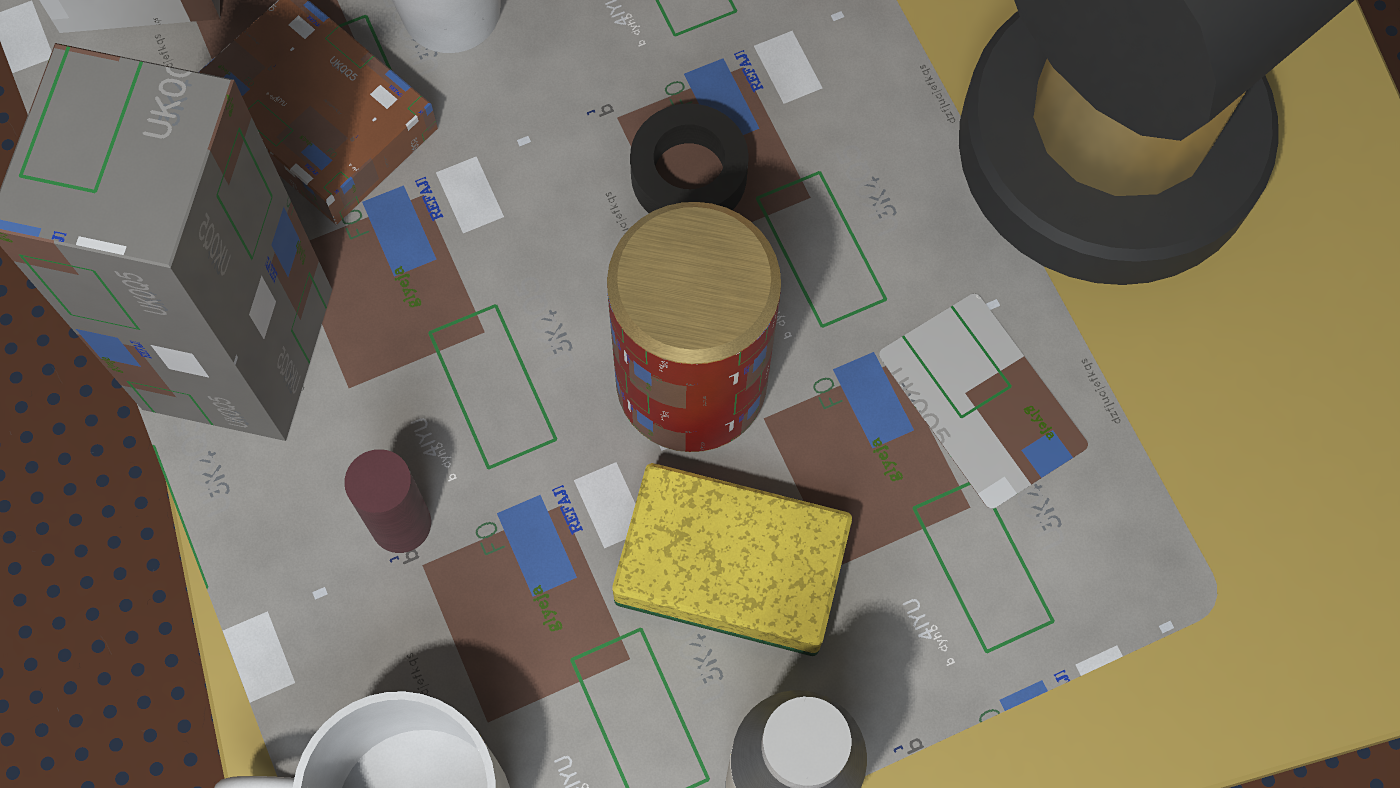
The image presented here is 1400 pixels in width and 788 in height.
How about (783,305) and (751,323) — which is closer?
(751,323)

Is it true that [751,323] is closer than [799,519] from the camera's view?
Yes

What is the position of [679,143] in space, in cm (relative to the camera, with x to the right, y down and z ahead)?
(-0.9, -11.5, 85.4)

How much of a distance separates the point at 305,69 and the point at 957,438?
33.4 cm

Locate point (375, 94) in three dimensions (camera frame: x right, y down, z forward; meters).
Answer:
(-0.145, -0.134, 0.833)

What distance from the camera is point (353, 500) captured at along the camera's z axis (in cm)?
73.1

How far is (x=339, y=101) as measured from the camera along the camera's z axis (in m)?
0.831

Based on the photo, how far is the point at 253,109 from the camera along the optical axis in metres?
0.829

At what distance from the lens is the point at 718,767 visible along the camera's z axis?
765mm

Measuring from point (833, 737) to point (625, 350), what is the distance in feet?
0.577

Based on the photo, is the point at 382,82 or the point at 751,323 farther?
the point at 382,82

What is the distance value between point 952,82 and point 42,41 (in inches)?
16.70

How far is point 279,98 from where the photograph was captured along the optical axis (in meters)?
0.831

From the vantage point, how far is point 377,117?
0.829 m

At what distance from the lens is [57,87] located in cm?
64.2

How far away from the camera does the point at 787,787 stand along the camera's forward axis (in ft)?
2.118

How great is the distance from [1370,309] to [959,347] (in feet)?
0.611

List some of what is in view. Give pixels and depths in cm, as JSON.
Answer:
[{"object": "box", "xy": [166, 239], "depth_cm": 62.5}, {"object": "bottle", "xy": [797, 745], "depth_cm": 63.2}]
